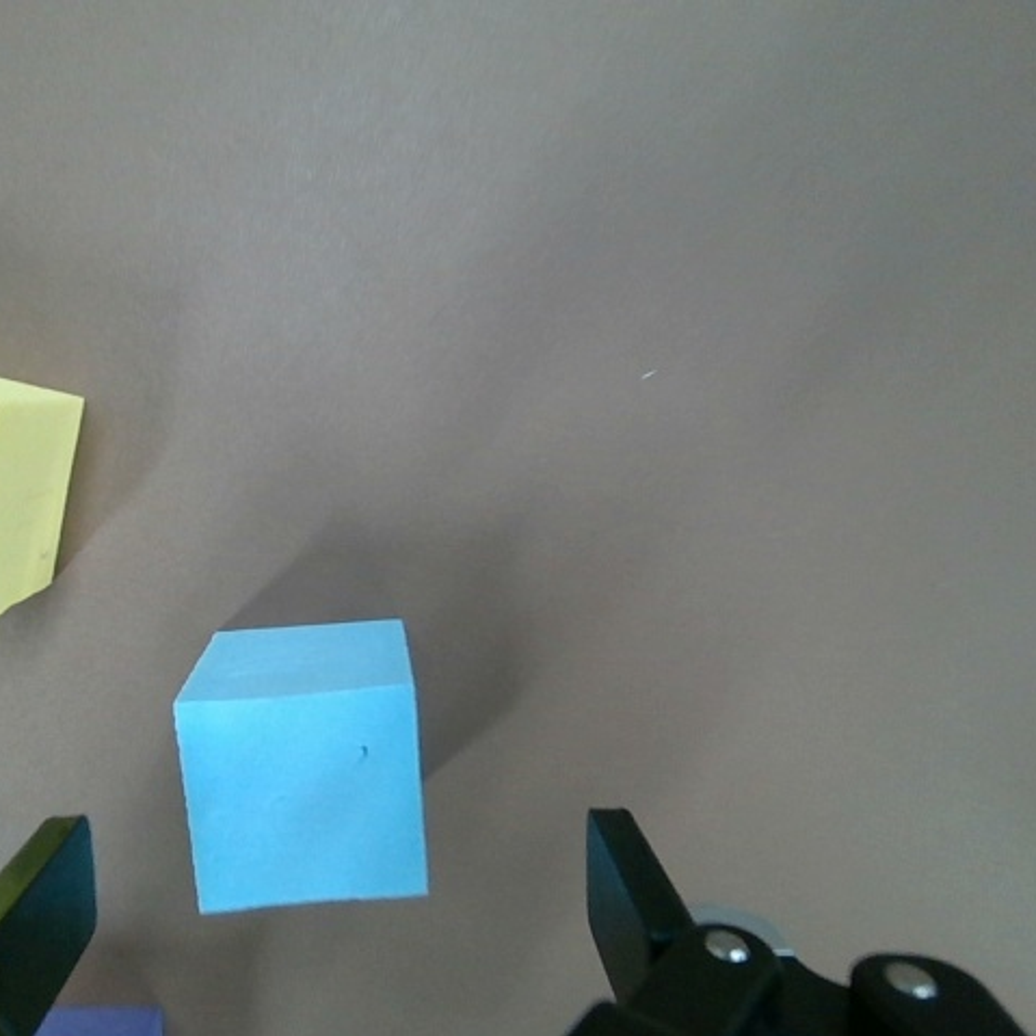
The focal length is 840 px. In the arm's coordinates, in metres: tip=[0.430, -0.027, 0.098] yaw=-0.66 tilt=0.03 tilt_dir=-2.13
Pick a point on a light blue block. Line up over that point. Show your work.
Light blue block: at (297, 736)
Where the gripper would land: (350, 733)
Offset right in the picture: about -0.014 m
Offset up in the picture: about 0.000 m
Picture right, in the arm's axes = (cos(yaw), sin(yaw)) = (cos(-0.66), sin(-0.66)) = (0.790, -0.613)
Picture up, in the arm's axes = (-sin(yaw), cos(yaw)) = (0.613, 0.790)
Move = offset right * picture right + offset up * picture up = -0.014 * (0.790, -0.613) + 0.000 * (0.613, 0.790) = (-0.011, 0.009) m
Target = tip + move = (0.430, -0.027) + (-0.011, 0.009) = (0.419, -0.018) m
Distance to move = sqrt((-0.011)^2 + 0.009^2) = 0.014 m
Lined up before moving (within 0.02 m)? 0.014 < 0.02, so yes
